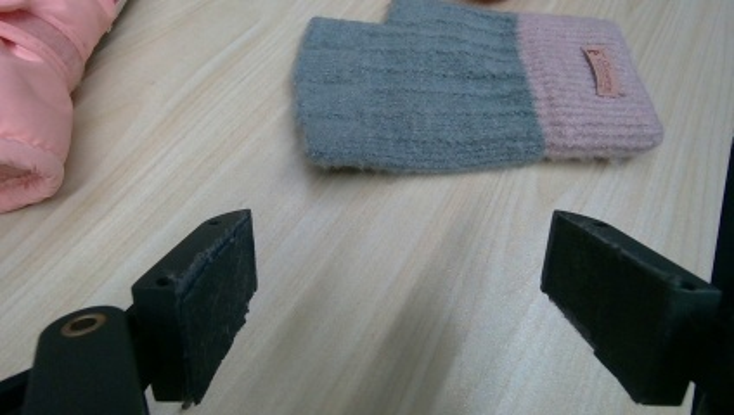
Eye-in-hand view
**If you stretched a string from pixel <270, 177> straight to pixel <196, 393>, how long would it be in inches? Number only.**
3.7

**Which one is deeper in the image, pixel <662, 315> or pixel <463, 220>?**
pixel <463, 220>

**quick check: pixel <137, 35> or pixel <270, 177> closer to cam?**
pixel <270, 177>

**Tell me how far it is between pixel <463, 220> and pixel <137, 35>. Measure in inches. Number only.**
6.8

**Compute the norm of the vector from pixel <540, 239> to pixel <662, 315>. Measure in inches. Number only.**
3.4

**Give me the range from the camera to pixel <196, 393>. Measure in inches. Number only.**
2.6

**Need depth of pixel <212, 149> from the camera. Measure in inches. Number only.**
6.0

